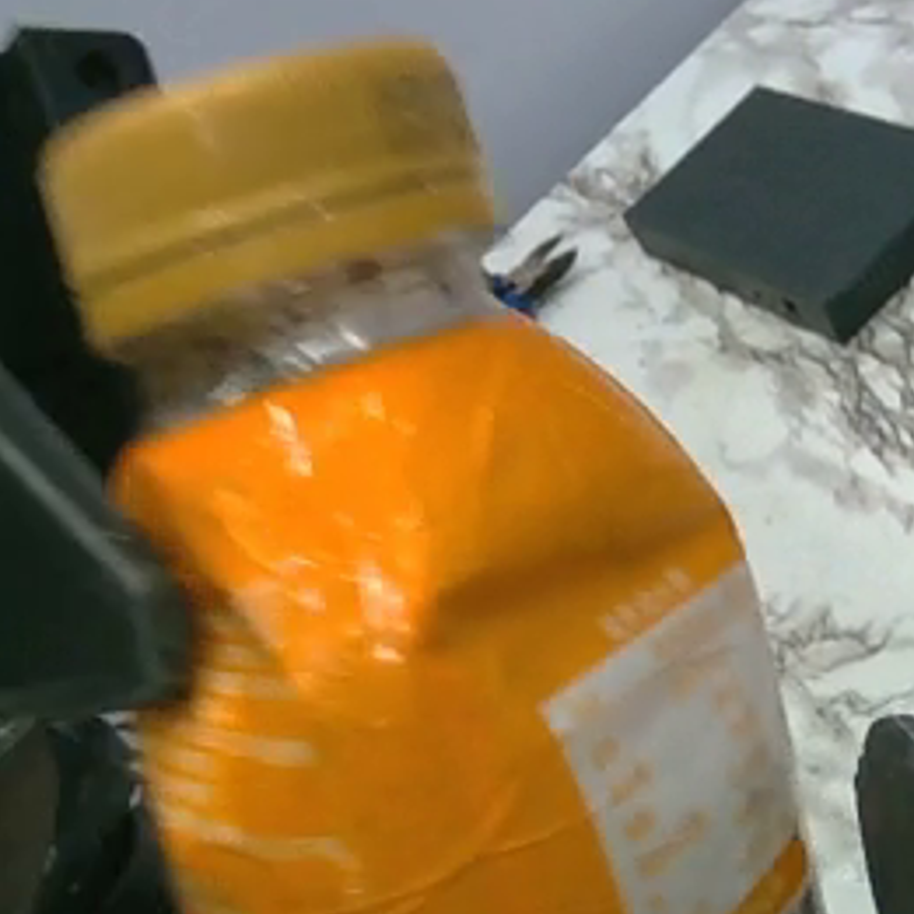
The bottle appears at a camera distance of 125 millimetres.
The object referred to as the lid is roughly 43 millimetres long.
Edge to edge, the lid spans 20 millimetres.
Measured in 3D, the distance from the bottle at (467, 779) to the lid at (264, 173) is 60 millimetres.
